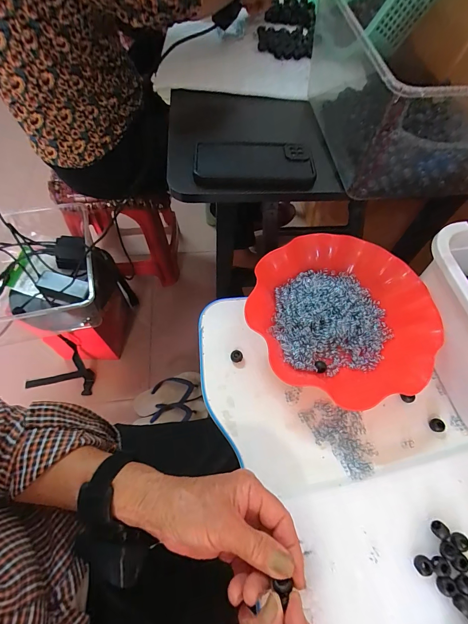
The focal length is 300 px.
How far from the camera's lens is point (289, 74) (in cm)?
51.8

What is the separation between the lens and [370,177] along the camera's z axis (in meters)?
0.396

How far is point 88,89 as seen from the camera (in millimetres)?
631

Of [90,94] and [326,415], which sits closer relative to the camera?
[326,415]

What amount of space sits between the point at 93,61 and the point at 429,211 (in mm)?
705

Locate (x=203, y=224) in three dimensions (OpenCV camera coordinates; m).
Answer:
(-0.136, -0.390, 1.354)

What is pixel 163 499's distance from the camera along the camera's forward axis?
0.255m

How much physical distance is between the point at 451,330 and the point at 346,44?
1.693 feet

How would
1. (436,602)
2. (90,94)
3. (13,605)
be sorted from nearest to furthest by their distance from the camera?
(13,605) → (436,602) → (90,94)

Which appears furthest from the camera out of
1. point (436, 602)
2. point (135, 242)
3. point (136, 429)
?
point (135, 242)

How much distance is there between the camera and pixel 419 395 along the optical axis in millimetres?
382

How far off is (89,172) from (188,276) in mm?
601

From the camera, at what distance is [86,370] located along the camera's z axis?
1033 mm

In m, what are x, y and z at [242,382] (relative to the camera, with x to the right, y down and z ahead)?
(0.010, 0.090, 0.383)

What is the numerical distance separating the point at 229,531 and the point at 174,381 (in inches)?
30.73

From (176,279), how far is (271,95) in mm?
850

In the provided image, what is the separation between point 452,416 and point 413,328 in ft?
0.384

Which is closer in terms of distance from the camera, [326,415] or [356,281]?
[326,415]

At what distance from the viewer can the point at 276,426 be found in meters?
0.358

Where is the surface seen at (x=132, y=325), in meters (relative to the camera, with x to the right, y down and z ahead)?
(-0.391, 0.054, 1.167)

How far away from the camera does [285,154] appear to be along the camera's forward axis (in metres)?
0.423

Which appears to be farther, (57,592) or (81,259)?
(81,259)

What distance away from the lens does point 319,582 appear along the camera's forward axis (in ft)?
0.940
